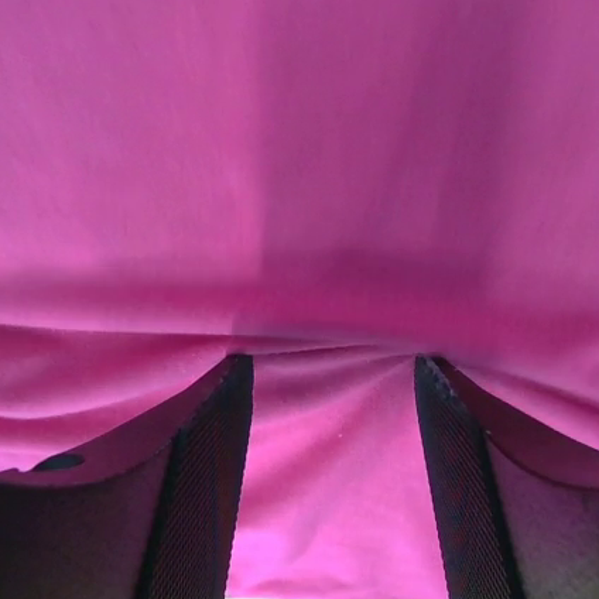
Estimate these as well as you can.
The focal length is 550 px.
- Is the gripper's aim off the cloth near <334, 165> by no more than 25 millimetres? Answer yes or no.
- no
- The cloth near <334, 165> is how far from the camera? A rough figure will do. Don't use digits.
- one hundred thirteen millimetres
